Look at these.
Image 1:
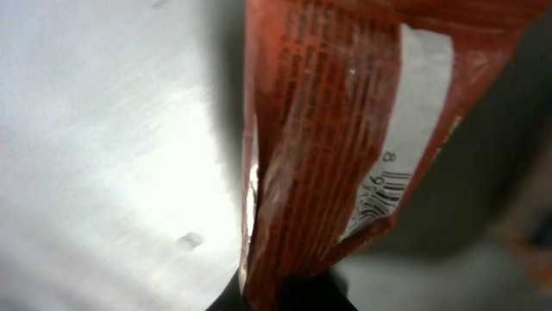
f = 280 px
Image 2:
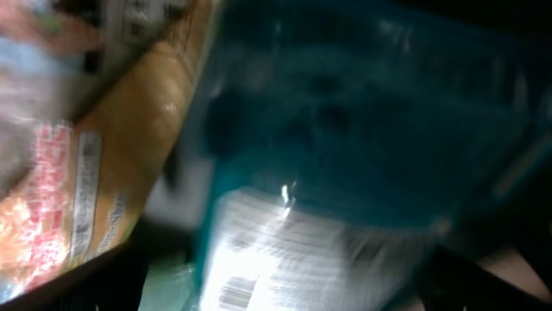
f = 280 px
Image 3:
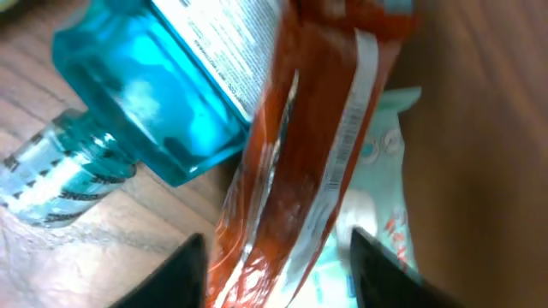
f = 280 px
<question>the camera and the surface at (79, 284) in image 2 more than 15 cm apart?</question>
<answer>No.</answer>
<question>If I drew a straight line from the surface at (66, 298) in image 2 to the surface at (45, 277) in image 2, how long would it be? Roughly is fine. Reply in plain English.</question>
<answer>Approximately 4 cm.</answer>
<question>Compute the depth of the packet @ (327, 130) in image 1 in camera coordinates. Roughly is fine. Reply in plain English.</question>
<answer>That's 6 cm.</answer>
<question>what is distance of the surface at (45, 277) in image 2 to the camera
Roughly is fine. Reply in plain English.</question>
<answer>I'd say 9 cm.</answer>
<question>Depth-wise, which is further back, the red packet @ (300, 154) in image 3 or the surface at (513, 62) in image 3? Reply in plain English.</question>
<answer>The surface at (513, 62) in image 3 is the more distant one.</answer>
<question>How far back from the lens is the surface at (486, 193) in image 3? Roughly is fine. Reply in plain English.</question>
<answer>Around 19 cm.</answer>
